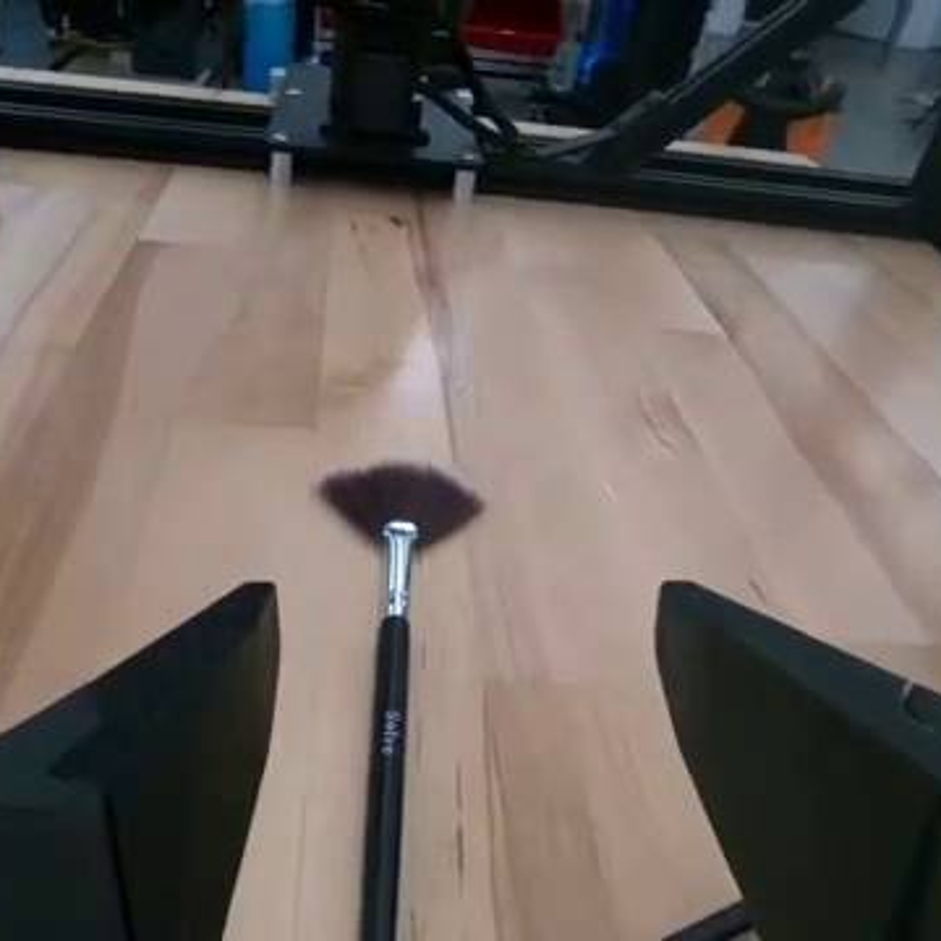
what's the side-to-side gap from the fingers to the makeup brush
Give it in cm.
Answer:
left by 0.9 cm
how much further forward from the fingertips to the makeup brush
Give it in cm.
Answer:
14.5 cm
